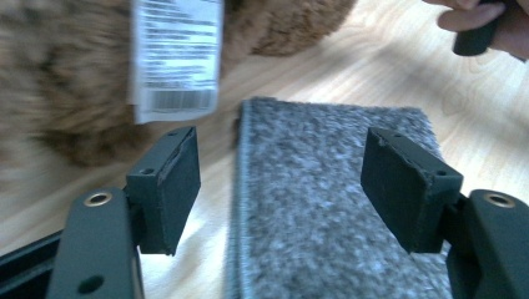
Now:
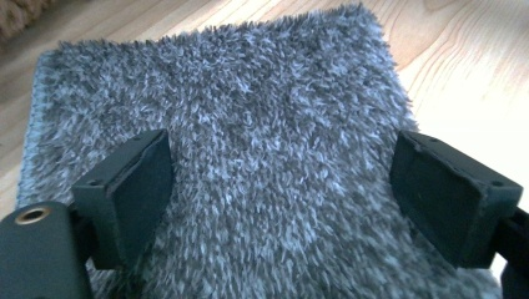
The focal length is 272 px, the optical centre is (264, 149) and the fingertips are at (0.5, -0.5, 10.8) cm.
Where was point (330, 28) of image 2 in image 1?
[403, 118]
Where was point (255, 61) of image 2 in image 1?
[362, 129]
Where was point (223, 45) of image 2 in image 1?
[345, 116]
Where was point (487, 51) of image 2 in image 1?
[479, 147]
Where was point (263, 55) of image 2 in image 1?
[365, 127]
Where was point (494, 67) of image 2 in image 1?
[484, 158]
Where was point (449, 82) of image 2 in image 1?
[460, 162]
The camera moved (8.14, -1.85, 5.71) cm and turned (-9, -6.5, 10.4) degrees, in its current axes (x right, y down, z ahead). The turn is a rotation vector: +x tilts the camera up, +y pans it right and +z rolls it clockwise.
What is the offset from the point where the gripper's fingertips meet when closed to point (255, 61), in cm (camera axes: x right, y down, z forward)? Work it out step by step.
Match in image 1: (362, 129)
Lens distortion: small
Corrected for the turn = (362, 129) rotated by (9, 6.5, -10.4) degrees = (392, 61)
Shift in x = 392 - 255 = 137 px
Pixels from centre = 392 - 264 = 128 px
Depth = (focal length * move right - pixels from centre * move ahead) / shift = (272 * 8.14 - 128 * 5.71) / 137 = (2214.08 - 730.88) / 137 = 1483.2 / 137 = 10.8 cm
Right of the camera = (x - centre x) * depth / focal length = (255 - 264) * 10.8 / 272 = -0.4 cm
Down from the camera = (y - centre y) * depth / focal length = (61 - 149) * 10.8 / 272 = -3.5 cm
Offset = (right, down, depth) - fingertips = (-0.4, -3.5, 10.8) - (0.5, -0.5, 10.8) = (-0.9, -3.0, 0.0) cm
Between the fingers? no
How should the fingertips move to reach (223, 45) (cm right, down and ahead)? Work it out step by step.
Match in image 1: (345, 116)
Lens distortion: small
Corrected for the turn = (345, 116) rotated by (9, 6.5, -10.4) degrees = (372, 51)
Shift in x = 372 - 223 = 149 px
Pixels from centre = 372 - 264 = 108 px
Depth = (focal length * move right - pixels from centre * move ahead) / shift = (272 * 8.14 - 108 * 5.71) / 149 = (2214.08 - 616.68) / 149 = 1597.4 / 149 = 10.7 cm
Right of the camera = (x - centre x) * depth / focal length = (223 - 264) * 10.7 / 272 = -1.6 cm
Down from the camera = (y - centre y) * depth / focal length = (45 - 149) * 10.7 / 272 = -4.1 cm
Offset = (right, down, depth) - fingertips = (-1.6, -4.1, 10.7) - (0.5, -0.5, 10.8) = (-2.1, -3.6, -0.1) cm
Between the fingers? no
